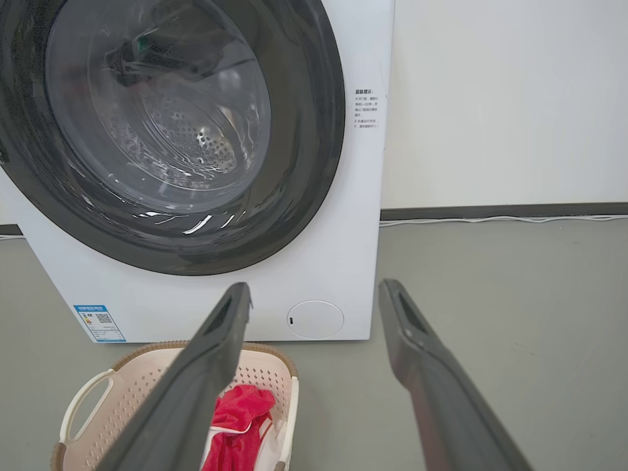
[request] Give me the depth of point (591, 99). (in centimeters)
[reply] 80.0
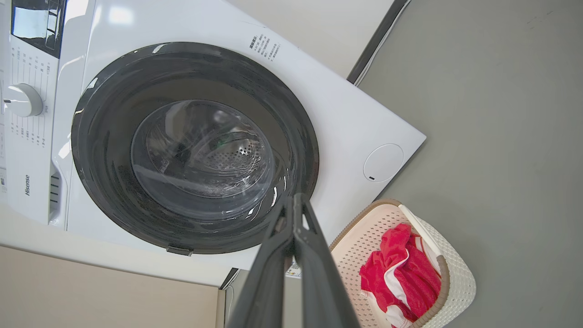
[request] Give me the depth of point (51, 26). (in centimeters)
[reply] 32.1
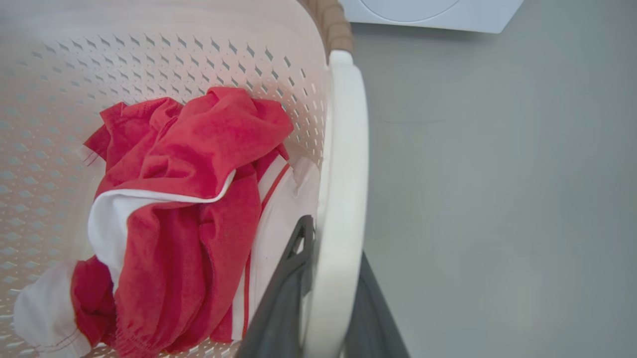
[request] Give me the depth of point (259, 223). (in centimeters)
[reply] 16.2
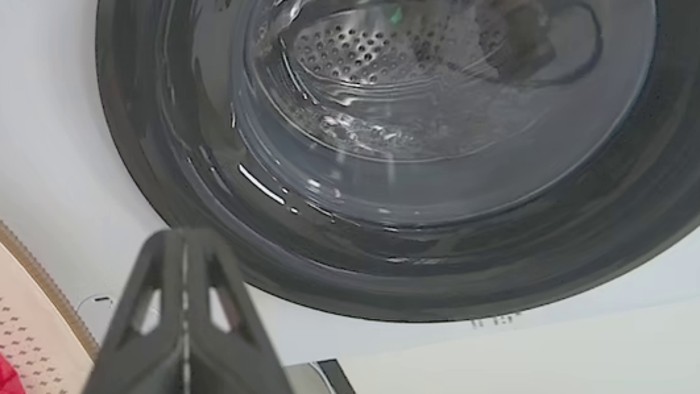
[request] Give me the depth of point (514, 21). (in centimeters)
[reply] 51.0
